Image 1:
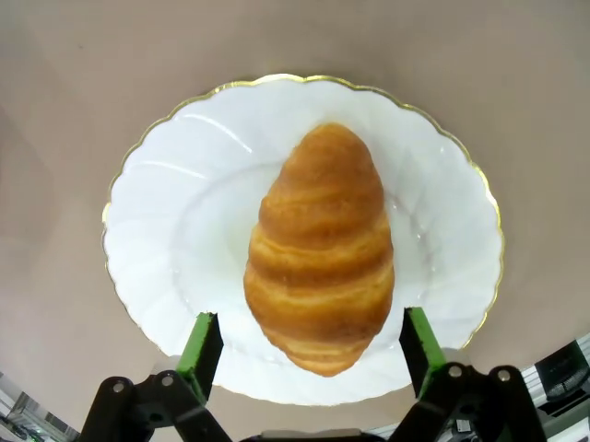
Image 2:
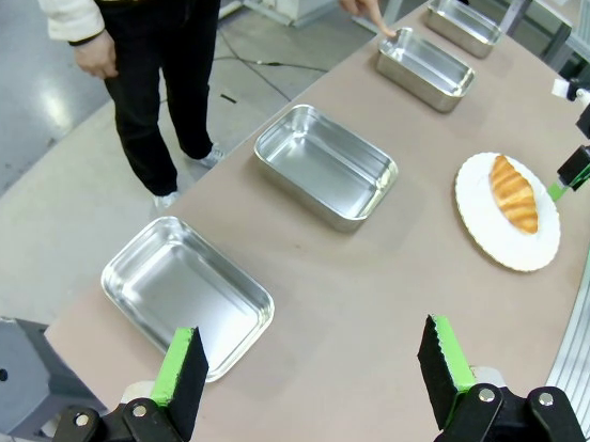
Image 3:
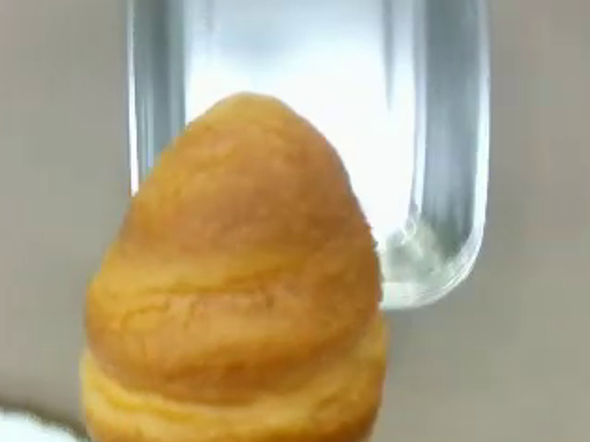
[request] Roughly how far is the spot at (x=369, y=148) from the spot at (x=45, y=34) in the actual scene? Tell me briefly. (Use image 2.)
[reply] Roughly 244.8 cm.
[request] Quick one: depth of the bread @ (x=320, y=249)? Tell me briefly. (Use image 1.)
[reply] The camera is 12.2 cm from the bread @ (x=320, y=249).
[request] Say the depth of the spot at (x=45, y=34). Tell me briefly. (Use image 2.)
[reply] It's about 192.3 cm away.
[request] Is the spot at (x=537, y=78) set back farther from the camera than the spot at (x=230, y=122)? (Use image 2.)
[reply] no
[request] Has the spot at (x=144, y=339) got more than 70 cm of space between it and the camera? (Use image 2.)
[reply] no
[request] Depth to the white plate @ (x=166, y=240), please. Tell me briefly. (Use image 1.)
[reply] About 16.7 cm from the camera.
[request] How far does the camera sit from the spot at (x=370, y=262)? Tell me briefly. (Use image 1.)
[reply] I'd say 12.5 cm.
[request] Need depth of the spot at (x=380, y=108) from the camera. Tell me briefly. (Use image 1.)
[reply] The camera is 12.0 cm from the spot at (x=380, y=108).
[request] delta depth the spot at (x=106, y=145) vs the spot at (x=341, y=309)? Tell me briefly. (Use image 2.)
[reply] The spot at (x=106, y=145) is 112.5 cm farther back.
